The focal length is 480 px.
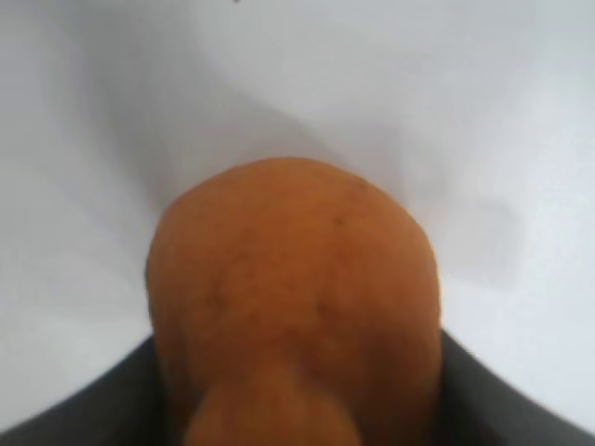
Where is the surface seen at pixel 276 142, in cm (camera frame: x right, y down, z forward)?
(-0.6, -1.9, 12.8)

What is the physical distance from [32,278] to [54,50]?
0.215 ft

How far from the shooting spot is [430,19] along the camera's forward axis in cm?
11.8

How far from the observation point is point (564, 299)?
0.134 meters

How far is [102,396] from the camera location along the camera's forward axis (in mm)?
77

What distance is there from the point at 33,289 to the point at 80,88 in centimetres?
6.1

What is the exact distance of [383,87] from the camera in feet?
0.403

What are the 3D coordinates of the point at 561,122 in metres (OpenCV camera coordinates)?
(0.067, -0.023, 0.123)

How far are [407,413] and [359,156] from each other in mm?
66

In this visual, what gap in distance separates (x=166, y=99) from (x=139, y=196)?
1.10 inches

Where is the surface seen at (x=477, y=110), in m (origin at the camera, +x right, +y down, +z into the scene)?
(0.045, -0.026, 0.123)

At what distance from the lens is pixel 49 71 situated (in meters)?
0.126

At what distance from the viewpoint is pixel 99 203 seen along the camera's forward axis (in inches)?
5.30

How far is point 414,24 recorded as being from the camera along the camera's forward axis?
0.119m

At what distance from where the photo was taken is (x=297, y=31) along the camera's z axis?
12.0cm

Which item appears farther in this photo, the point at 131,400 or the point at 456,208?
the point at 456,208

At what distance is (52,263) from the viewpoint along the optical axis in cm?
14.0

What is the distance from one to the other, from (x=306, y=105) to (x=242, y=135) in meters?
0.019

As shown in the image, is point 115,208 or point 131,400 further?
point 115,208

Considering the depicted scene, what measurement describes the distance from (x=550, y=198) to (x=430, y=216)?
0.031m

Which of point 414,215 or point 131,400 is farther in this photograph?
point 414,215
